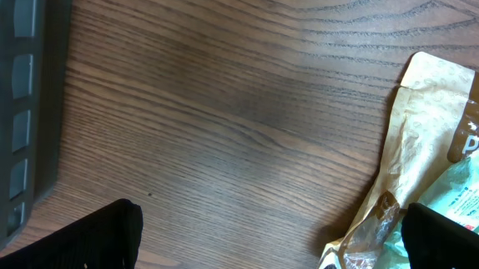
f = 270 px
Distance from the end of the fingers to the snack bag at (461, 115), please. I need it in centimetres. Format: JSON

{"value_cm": 16.9}

